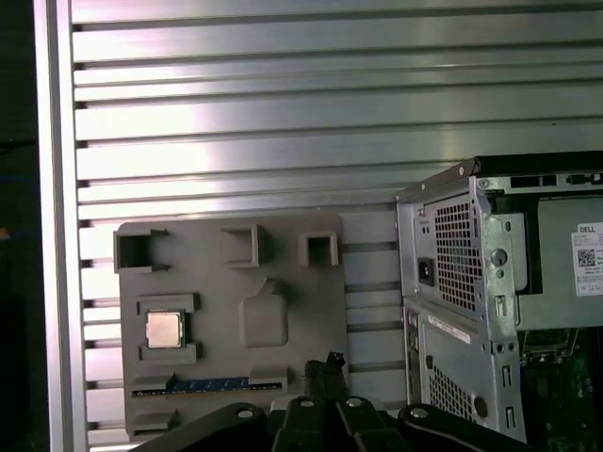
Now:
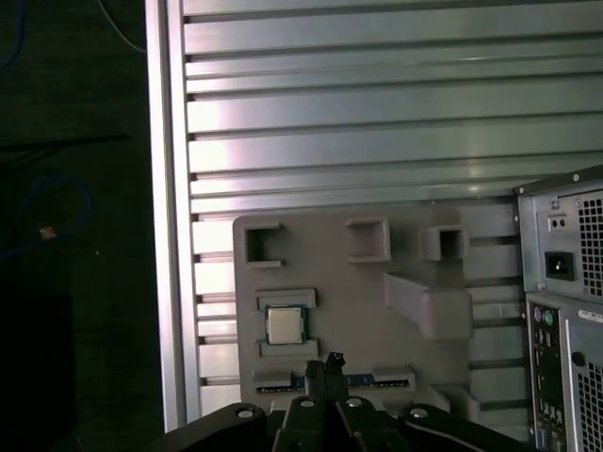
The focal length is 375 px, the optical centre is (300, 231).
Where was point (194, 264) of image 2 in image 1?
[81, 269]
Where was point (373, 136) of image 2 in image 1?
[259, 144]
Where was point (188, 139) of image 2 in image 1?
[77, 147]
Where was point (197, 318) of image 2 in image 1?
[83, 323]
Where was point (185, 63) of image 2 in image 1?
[73, 71]
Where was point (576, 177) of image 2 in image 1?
[423, 186]
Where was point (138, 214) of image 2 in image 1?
hidden
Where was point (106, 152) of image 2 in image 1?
hidden
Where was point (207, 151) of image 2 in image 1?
[95, 158]
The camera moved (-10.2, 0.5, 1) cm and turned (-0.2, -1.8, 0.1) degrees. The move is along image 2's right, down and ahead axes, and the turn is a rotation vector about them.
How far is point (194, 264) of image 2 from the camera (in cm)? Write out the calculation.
In image 1: (81, 269)
Lens distortion: small
Corrected for the turn = (81, 269) rotated by (0.2, 1.8, -0.1) degrees = (97, 267)
Shift in x = 97 - 194 = -97 px
Pixels from centre = 97 - 300 = -203 px
Depth = (focal length * move right - pixels from centre * move ahead) / shift = (375 * (-10.2) - (-203) * 1) / (-97) = (-3825 - (-203)) / (-97) = -3622 / (-97) = 37.3 cm
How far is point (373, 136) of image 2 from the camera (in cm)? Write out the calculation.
In image 1: (259, 144)
Lens distortion: small
Corrected for the turn = (259, 144) rotated by (0.2, 1.8, -0.1) degrees = (271, 143)
Shift in x = 271 - 373 = -102 px
Pixels from centre = 271 - 300 = -29 px
Depth = (focal length * move right - pixels from centre * move ahead) / shift = (375 * (-10.2) - (-29) * 1) / (-102) = (-3825 - (-29)) / (-102) = -3796 / (-102) = 37.2 cm
